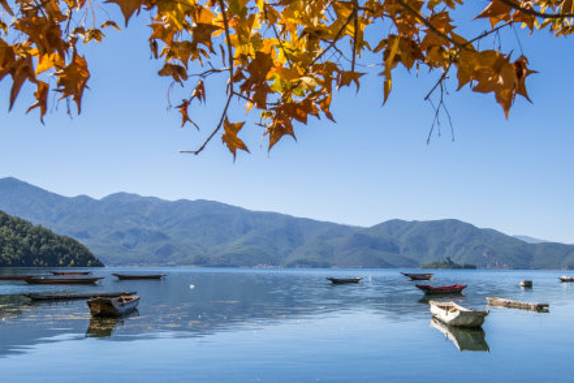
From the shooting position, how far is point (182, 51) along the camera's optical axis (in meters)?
2.44

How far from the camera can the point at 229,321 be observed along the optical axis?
35.1 meters

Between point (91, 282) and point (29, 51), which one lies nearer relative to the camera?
point (29, 51)

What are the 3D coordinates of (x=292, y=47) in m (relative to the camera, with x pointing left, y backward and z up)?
(-0.04, -2.77, 0.84)

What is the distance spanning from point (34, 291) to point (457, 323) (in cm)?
5620

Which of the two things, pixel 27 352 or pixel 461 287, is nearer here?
pixel 27 352

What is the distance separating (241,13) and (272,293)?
6659cm

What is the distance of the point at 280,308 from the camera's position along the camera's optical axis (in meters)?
45.7

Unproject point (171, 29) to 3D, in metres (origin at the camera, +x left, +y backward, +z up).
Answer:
(0.57, -2.41, 0.80)

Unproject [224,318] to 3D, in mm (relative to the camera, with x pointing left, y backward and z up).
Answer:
(4914, -36795, -10140)

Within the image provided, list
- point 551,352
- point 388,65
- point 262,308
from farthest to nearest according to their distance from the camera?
point 262,308 → point 551,352 → point 388,65

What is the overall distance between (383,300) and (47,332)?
3602 centimetres

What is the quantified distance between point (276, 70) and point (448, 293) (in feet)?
207

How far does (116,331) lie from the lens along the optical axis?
29164 millimetres

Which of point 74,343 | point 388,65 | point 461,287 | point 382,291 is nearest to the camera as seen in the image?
point 388,65

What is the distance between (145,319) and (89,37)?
34.8 metres

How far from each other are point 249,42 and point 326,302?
50.8m

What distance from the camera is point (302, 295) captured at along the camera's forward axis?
6486 cm

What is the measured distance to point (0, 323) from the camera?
33082 mm

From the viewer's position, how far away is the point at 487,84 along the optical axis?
64.8 inches

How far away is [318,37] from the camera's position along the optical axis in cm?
274

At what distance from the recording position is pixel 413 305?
152 ft
